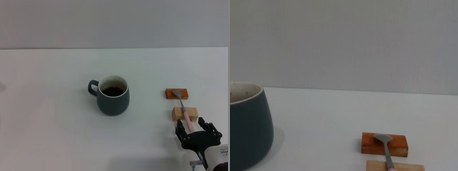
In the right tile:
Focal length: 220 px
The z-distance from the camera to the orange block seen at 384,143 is 0.275 m.
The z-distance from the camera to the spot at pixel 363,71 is 0.482 m.
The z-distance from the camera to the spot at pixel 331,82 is 0.499 m.
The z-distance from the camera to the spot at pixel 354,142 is 0.308 m.
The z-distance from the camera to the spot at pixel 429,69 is 0.467 m.
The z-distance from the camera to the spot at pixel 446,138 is 0.323 m.
